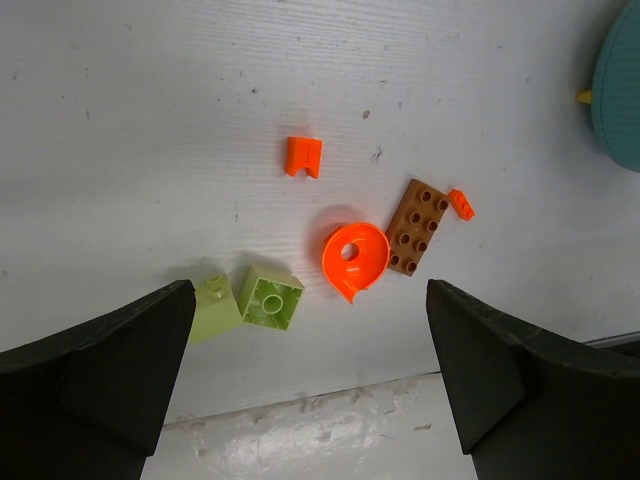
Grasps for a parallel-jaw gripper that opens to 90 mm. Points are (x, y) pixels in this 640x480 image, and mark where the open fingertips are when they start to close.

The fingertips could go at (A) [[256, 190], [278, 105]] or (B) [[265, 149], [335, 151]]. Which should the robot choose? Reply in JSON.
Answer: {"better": "B", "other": "misses"}

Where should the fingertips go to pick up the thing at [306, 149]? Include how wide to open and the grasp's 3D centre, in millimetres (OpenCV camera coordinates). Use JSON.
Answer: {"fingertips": [[269, 153], [331, 159]], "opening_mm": 39, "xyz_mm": [-13, -53, 234]}

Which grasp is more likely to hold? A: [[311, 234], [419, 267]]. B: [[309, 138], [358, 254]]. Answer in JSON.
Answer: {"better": "A", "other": "finger_hits_object"}

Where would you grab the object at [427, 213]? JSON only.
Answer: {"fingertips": [[350, 190], [383, 291]]}

